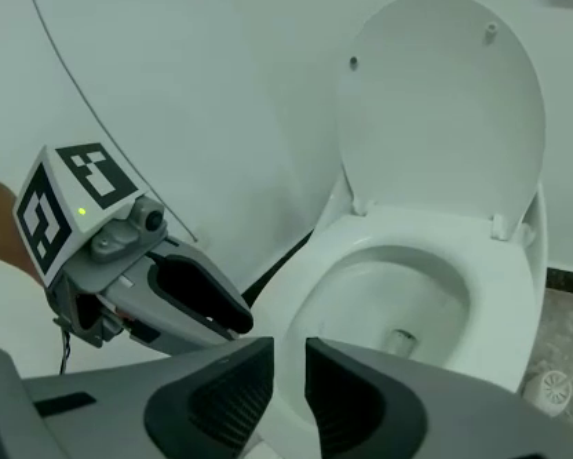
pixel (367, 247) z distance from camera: 37.5 centimetres.
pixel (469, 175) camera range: 27.4 centimetres.
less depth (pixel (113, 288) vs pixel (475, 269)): Pixel (113, 288).
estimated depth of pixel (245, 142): 83.3 centimetres.
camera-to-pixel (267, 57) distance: 74.2 centimetres.
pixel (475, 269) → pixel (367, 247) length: 18.8 centimetres.
